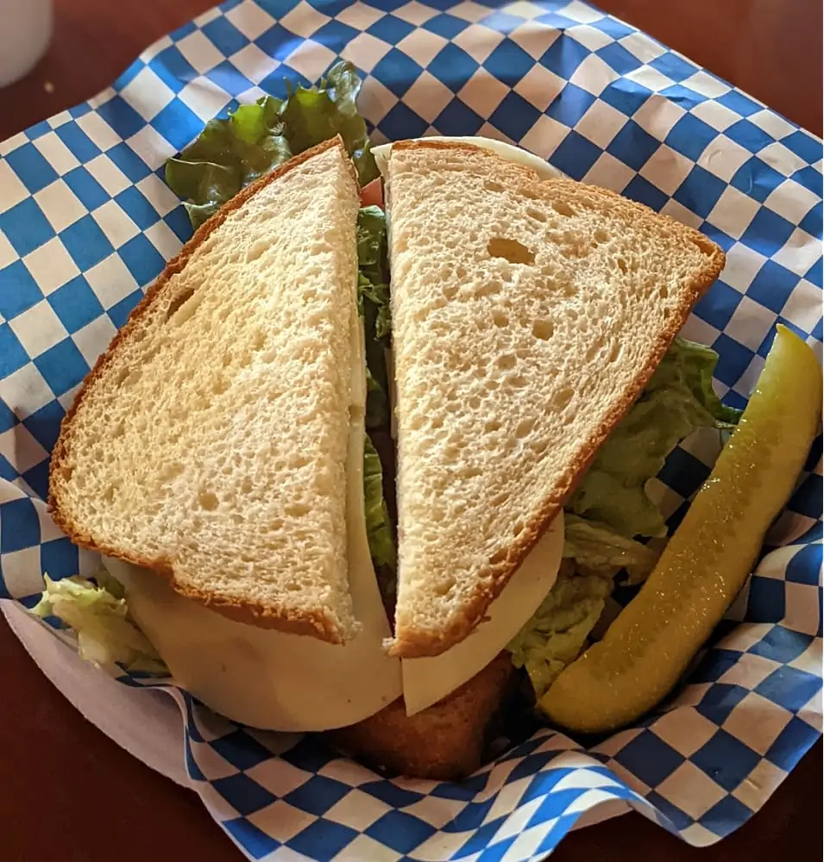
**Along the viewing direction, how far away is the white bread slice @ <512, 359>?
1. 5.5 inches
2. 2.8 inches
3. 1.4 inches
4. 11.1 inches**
4

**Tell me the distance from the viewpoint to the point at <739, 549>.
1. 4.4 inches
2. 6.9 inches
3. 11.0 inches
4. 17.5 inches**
3

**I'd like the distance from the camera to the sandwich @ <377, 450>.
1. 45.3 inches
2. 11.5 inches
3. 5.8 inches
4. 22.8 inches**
2

